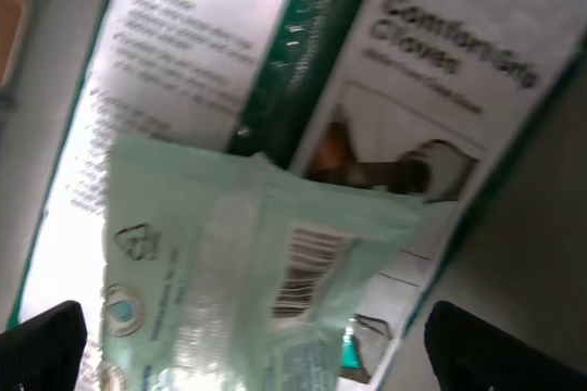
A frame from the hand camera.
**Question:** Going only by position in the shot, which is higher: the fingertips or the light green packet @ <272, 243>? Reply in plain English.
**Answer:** In the shot, the light green packet @ <272, 243> appears higher than the fingertips.

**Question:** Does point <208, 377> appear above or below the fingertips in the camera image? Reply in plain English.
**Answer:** Point <208, 377> appears below the fingertips in the camera image.

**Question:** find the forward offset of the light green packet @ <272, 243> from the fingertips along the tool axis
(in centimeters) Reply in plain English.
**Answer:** The remaining forward travel before the fingers are even with the light green packet @ <272, 243> is 1.1 cm.

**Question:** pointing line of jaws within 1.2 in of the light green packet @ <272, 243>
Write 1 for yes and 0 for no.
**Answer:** 1

